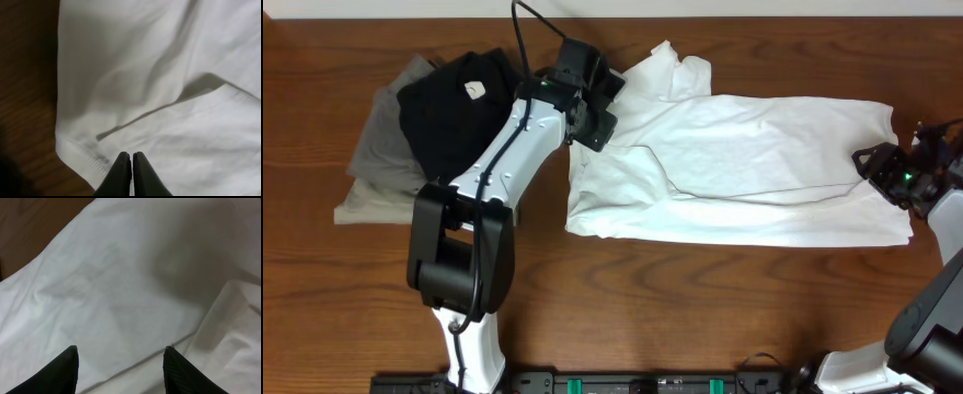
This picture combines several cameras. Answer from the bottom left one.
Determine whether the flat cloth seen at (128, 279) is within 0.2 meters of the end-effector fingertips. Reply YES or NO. YES
